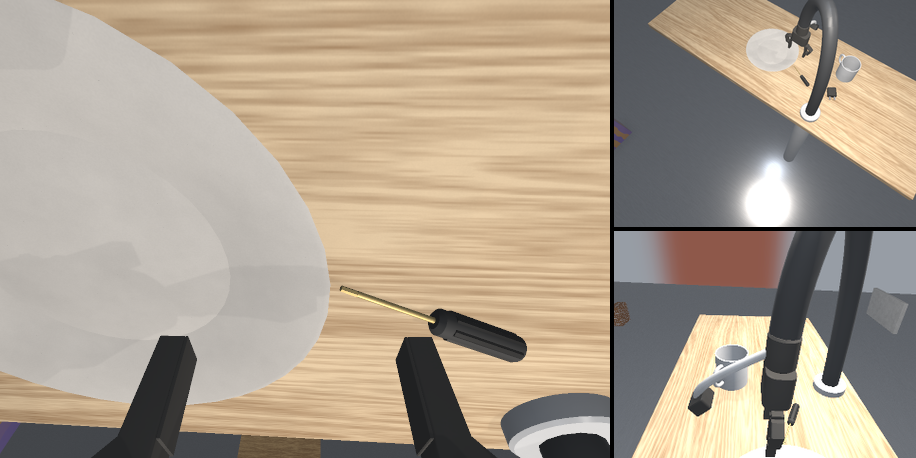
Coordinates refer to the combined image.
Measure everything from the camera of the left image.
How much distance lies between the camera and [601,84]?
12.3 centimetres

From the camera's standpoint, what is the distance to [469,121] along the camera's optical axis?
0.437 feet

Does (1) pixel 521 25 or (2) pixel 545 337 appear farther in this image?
(2) pixel 545 337

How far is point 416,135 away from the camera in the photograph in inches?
5.42

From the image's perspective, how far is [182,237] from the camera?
0.568ft

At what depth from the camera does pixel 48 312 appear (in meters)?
0.219

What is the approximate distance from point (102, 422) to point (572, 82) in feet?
1.470

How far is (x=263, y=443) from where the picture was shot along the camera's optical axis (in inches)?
87.25

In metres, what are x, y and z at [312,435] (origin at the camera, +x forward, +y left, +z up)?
(0.329, -0.007, -0.205)

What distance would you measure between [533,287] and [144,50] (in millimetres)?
216

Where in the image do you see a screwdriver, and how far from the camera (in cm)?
(461, 330), 19.1 cm

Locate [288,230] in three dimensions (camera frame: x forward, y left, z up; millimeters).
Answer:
(147, 7, -1)

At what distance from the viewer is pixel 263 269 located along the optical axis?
17.5 centimetres

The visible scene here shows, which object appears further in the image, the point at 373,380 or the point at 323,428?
the point at 323,428

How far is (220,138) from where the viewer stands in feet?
0.400

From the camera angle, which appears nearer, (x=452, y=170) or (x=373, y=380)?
(x=452, y=170)

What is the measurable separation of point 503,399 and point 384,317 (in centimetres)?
14.6

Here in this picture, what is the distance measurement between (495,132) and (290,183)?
0.281 feet

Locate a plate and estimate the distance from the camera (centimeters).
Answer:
(131,217), 16.7 centimeters
